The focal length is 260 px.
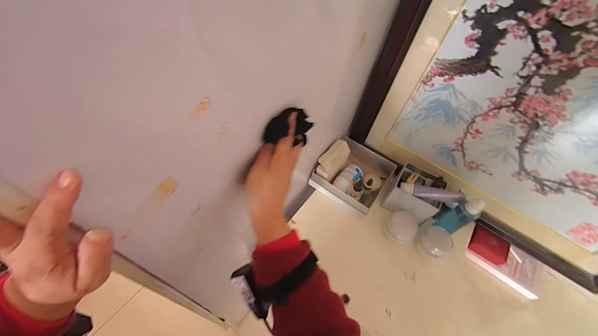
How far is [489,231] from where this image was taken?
2.191 ft

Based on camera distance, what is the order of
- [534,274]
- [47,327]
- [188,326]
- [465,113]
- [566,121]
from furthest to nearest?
[188,326], [534,274], [465,113], [566,121], [47,327]

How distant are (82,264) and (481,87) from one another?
24.25 inches

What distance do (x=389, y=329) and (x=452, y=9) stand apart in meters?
0.596

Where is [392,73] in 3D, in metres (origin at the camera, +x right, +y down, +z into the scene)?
(0.202, -0.203, 0.560)

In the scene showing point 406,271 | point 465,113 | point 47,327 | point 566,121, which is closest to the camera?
point 47,327

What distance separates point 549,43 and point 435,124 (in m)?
0.219

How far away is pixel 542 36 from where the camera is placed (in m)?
0.392

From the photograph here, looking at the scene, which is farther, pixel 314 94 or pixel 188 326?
pixel 188 326

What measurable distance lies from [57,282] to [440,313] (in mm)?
647

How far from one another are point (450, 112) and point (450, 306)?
16.70 inches

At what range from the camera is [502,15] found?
402 mm

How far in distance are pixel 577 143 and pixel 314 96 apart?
0.496 meters

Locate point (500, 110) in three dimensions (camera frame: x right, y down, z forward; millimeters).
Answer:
(377, -108, 484)

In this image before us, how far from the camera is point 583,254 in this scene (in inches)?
21.90

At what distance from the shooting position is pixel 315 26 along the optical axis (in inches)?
21.77

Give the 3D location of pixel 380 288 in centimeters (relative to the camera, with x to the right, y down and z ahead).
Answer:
(17.4, 25.9, 55.7)

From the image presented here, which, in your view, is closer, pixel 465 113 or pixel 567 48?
pixel 567 48

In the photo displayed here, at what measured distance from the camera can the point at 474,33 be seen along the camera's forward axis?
1.429 ft

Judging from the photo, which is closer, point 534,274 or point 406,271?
point 406,271

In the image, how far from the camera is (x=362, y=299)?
543 millimetres

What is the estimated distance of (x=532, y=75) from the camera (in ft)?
1.396

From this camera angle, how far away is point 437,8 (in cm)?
44.5
